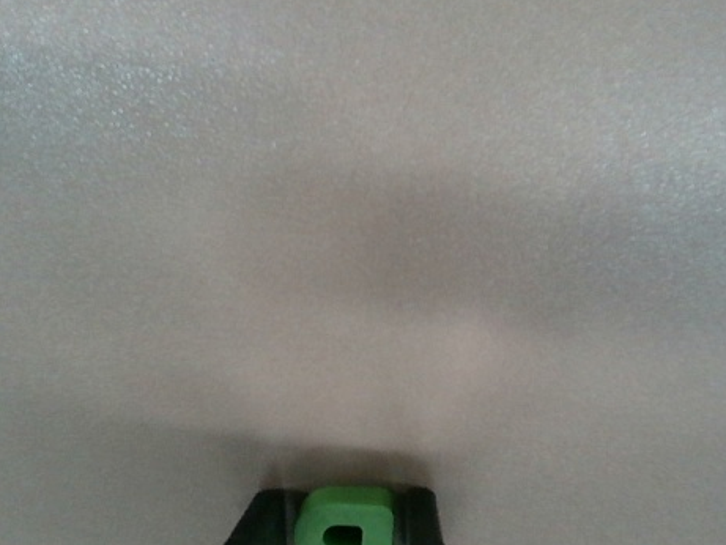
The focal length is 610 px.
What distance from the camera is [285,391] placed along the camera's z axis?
14.7cm

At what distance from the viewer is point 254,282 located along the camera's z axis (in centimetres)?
14.2

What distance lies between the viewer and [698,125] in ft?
0.44

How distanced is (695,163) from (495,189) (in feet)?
0.15

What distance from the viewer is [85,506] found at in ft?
0.51

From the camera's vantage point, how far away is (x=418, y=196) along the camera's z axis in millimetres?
138

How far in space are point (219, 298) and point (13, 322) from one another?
0.05 meters

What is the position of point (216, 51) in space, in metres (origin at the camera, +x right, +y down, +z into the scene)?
(-0.031, -0.047, 0.133)

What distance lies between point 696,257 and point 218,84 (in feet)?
0.38

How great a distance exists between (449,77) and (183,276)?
0.07 metres

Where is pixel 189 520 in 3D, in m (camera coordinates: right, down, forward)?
(-0.045, 0.064, 0.154)

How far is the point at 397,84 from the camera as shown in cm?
13.4

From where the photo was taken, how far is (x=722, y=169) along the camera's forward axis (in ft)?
0.44

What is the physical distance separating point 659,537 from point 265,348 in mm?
114

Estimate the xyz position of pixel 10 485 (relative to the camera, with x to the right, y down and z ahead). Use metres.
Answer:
(-0.090, 0.054, 0.153)

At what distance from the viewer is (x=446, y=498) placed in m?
0.15

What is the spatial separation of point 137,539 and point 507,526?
97mm

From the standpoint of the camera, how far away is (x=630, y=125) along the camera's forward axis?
13.4cm
